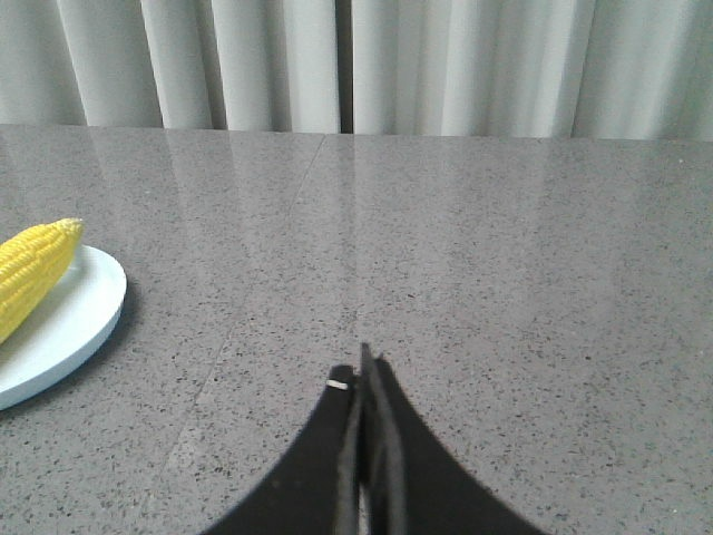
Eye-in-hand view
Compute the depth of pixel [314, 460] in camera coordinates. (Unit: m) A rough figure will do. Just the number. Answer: 0.08
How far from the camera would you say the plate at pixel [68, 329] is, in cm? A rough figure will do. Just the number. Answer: 38
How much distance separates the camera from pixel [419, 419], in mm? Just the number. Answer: 89
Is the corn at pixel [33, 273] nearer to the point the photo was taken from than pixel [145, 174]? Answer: yes
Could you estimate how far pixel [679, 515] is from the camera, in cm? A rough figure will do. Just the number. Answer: 26
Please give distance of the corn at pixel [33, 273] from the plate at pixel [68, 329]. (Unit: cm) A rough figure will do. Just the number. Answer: 4
